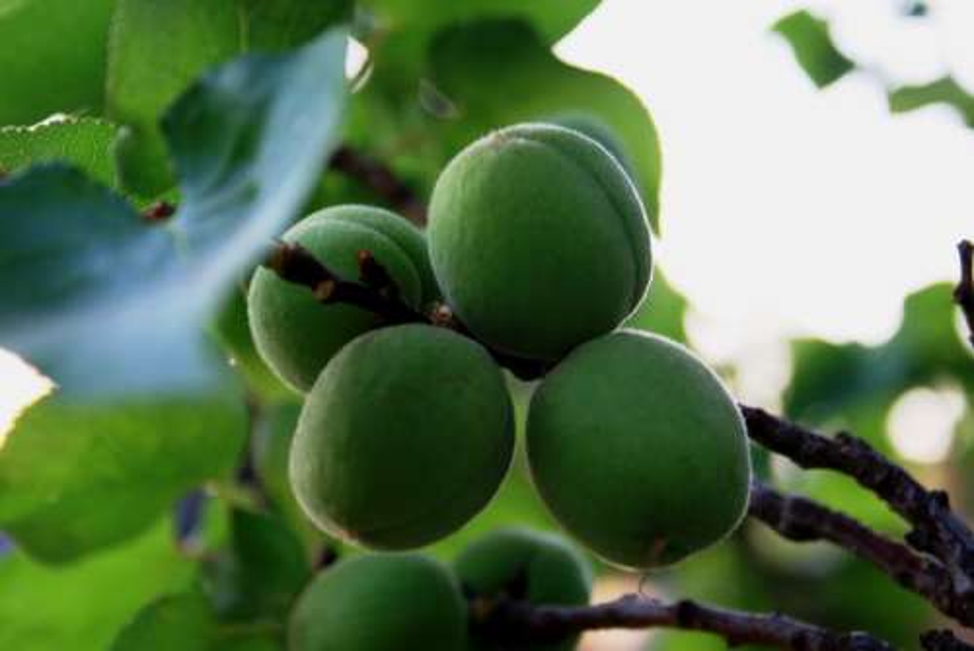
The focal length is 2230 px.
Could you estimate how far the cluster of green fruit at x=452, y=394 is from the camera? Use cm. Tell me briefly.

The depth of the cluster of green fruit at x=452, y=394 is 32.0 cm.

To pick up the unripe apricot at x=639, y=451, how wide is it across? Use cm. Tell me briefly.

A grasp on the unripe apricot at x=639, y=451 requires a jaw opening of about 3.4 cm.

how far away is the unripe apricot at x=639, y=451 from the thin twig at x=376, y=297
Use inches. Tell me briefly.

Going straight from the thin twig at x=376, y=297 to the unripe apricot at x=639, y=451 covers 1.9 in.

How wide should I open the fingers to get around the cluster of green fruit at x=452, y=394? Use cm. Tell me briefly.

Measured across, the cluster of green fruit at x=452, y=394 comes to 7.7 cm.

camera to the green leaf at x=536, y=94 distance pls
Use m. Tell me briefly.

From where the picture was taken, the green leaf at x=536, y=94 is about 0.498 m away.

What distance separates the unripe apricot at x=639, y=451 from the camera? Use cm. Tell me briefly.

The unripe apricot at x=639, y=451 sits 31.7 cm from the camera.

